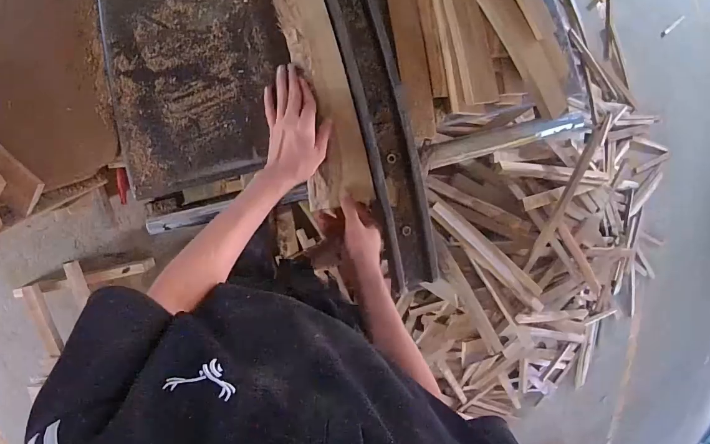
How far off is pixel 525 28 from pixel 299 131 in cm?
40.7

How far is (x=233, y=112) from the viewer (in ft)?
1.873

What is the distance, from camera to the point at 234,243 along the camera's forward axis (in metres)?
0.470

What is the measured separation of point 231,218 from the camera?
18.94 inches

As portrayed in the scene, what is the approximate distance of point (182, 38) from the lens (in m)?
0.531

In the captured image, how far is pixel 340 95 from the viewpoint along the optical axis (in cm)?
56.9

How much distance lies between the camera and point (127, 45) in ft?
1.676

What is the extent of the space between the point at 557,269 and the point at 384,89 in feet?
2.839

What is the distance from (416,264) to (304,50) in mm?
401

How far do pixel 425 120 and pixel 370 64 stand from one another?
0.126 metres

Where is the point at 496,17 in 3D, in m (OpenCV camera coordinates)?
(0.243, -0.314, 0.522)

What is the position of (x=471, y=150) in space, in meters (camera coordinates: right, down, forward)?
(0.229, -0.131, 0.709)

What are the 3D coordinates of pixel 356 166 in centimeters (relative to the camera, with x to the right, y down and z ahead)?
(0.3, -8.5, 58.9)

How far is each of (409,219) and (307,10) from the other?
37.8 centimetres

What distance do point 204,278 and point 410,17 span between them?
1.679ft

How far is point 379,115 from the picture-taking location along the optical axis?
0.591 m

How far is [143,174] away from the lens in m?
0.559

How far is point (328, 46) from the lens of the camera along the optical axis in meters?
0.557
